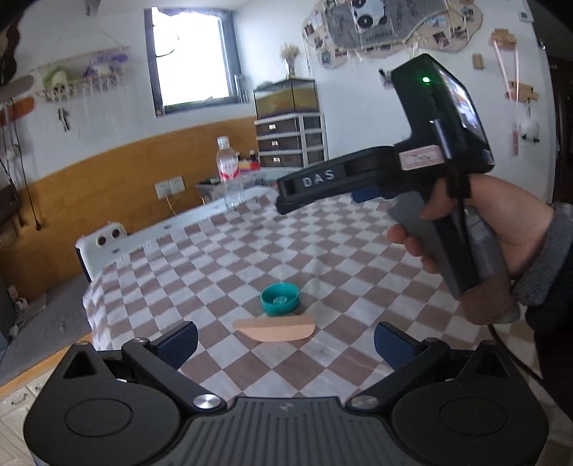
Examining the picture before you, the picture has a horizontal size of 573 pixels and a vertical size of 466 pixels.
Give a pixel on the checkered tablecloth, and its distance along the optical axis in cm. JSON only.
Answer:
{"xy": [222, 258], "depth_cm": 48.6}

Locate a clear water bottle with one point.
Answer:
[229, 172]

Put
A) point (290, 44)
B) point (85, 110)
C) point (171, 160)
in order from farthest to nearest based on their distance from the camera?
point (171, 160) > point (290, 44) > point (85, 110)

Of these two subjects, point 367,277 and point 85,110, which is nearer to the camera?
point 367,277

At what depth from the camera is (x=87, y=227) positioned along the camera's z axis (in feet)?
3.472

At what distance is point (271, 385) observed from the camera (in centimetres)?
23.1

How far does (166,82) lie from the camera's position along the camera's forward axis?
46.63 inches

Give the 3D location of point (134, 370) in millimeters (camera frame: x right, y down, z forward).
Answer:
(-55, 39, 80)

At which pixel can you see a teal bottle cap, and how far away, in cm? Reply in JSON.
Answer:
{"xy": [280, 299], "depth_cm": 35.1}

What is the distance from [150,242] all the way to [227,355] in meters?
0.421

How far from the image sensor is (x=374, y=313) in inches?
11.80

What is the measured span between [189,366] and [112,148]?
129.9 centimetres

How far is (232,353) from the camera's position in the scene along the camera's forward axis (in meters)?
0.276

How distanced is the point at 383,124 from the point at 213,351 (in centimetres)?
117.1

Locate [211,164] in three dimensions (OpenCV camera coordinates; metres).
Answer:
(-0.440, -0.573, 1.466)

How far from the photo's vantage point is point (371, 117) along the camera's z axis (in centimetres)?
106.3

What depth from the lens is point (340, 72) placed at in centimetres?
104.2

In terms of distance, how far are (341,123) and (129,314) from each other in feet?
4.119

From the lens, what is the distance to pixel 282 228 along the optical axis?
579mm

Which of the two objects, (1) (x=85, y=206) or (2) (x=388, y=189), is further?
(1) (x=85, y=206)
